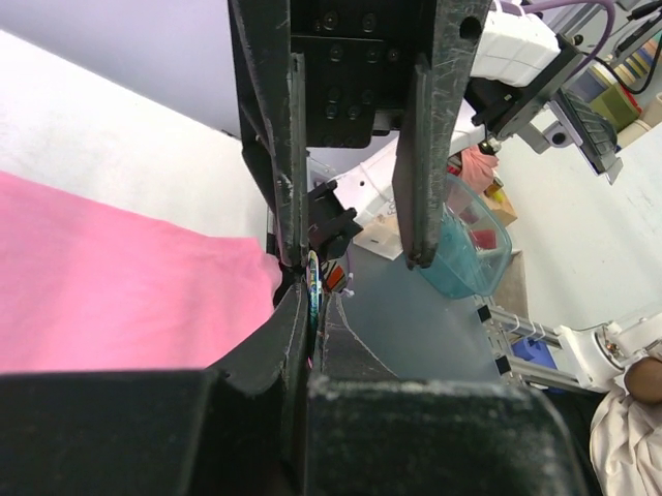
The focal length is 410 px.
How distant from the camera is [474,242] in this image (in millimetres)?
1048

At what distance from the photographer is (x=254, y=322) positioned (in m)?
0.512

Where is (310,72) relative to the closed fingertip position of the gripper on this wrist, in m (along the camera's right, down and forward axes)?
(-0.002, -0.091, 0.016)

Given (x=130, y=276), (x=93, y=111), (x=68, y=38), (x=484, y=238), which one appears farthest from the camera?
(x=484, y=238)

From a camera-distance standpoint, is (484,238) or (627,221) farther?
(627,221)

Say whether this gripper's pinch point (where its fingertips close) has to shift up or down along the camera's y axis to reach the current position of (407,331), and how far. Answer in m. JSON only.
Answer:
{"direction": "down", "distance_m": 0.117}

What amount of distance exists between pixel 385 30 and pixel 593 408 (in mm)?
1016

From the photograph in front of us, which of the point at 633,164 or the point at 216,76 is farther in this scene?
the point at 633,164

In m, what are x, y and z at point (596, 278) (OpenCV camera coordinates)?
(1.359, 0.131, 2.045)

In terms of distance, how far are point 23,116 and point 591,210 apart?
241.8cm

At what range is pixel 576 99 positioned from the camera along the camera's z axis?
0.664 metres

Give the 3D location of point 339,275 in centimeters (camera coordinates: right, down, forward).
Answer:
(1.8, 3.7, 67.0)

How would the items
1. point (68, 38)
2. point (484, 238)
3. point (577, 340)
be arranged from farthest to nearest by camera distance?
point (484, 238)
point (577, 340)
point (68, 38)

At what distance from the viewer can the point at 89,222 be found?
0.471 m

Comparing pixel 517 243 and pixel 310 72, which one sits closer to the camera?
pixel 310 72

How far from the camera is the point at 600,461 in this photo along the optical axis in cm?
79.3

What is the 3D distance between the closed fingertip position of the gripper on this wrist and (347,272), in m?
0.546

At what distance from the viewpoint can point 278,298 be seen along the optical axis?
0.558 metres

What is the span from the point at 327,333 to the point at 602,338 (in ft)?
3.401

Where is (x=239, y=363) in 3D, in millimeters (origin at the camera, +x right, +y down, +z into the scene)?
(-18, 22, 81)

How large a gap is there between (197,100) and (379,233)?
404 millimetres

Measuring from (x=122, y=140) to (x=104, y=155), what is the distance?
1.82 inches

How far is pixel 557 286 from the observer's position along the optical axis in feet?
7.155

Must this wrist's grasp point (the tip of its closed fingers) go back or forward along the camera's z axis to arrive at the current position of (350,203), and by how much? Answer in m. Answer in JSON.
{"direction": "forward", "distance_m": 0.365}

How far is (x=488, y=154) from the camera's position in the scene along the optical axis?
1.453 meters

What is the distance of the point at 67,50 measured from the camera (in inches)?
25.16
